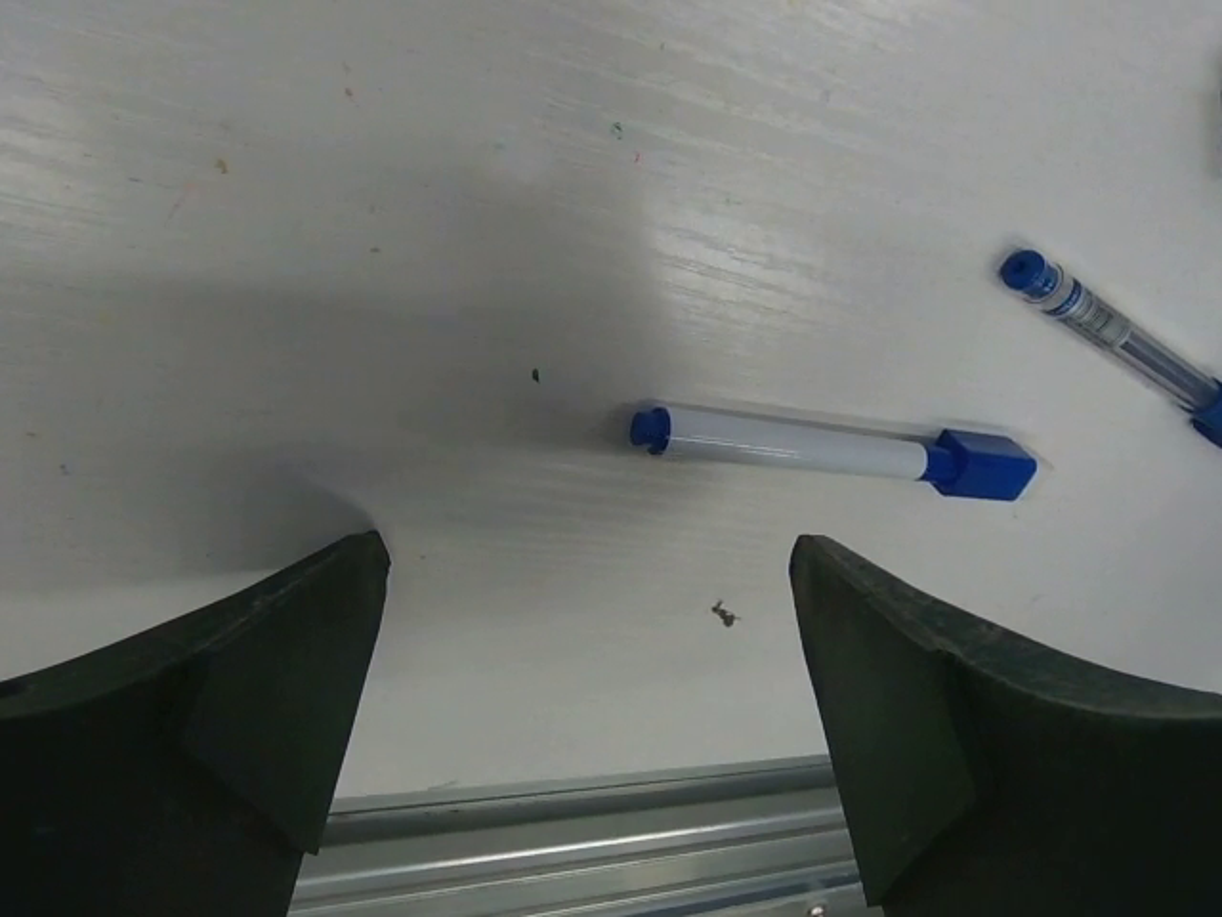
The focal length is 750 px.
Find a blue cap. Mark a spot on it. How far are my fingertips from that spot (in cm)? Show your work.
Where the fingertips would meet: pixel (587, 550), depth: about 14.9 cm
Blue cap: pixel (982, 467), depth: about 17.7 cm
Ahead = object depth - fingertip depth = 17.7 - 14.9 = 2.8 cm
Right of the fingertips: about 9.3 cm
Down from the fingertips: about -1.7 cm
Distance = sqrt(ahead^2 + right^2 + down^2) = sqrt(2.8^2 + 9.3^2 + (-1.7)^2) = 9.9 cm
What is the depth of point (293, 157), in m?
0.105
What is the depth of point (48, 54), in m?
0.091
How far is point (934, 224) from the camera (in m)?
0.143
